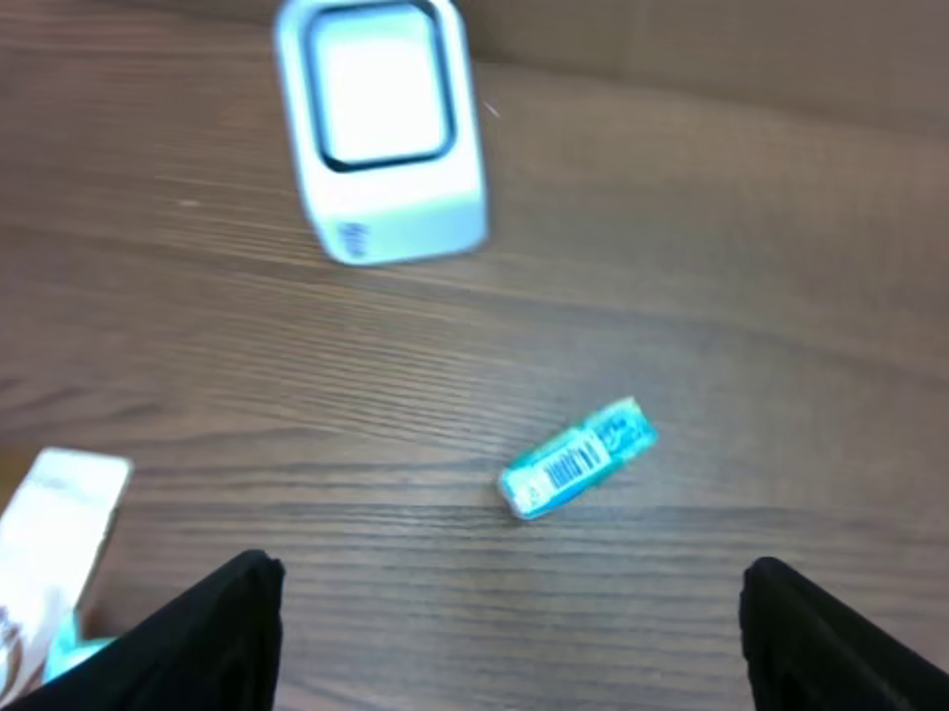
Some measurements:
Judging by the photo, is the teal packet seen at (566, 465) more to the left or more to the right than the Pantree snack bag seen at (8, 510)?
right
would the gripper's fingertips end up short of the Pantree snack bag seen at (8, 510) after going 10 centimetres forward?
yes
